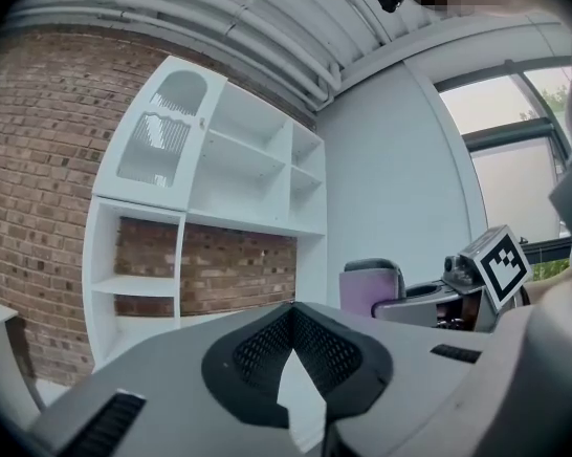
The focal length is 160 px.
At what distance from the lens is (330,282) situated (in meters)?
1.20

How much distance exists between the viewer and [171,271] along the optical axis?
65.9cm

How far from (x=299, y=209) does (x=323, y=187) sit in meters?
0.23

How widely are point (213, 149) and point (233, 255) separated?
1.828 ft

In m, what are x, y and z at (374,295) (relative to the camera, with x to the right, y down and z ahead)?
(0.109, 0.084, 0.173)

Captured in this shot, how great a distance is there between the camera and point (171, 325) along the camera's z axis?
51.2 centimetres

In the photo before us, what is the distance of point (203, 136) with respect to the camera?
1.610ft

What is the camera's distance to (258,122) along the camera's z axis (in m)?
0.82

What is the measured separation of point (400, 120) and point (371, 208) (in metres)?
0.72

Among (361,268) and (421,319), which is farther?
(361,268)

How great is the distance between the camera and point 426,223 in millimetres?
737

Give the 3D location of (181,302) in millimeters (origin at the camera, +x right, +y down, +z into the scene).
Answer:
(-512, 364, 667)

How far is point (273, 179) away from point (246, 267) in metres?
0.53

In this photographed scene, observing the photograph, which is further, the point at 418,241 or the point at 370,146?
the point at 370,146

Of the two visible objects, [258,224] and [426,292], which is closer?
[426,292]

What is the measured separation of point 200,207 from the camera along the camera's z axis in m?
0.71

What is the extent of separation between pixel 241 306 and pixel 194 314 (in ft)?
0.88

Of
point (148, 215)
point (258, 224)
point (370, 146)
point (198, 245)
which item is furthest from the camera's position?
point (370, 146)

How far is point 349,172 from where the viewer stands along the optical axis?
117.2 cm

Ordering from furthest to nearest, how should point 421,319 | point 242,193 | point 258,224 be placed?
1. point 242,193
2. point 258,224
3. point 421,319

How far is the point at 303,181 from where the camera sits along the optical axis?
3.059 feet

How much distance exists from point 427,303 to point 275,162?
2.532 ft

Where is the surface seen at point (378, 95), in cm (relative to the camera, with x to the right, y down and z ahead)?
(78.8, -114.2, 98.5)
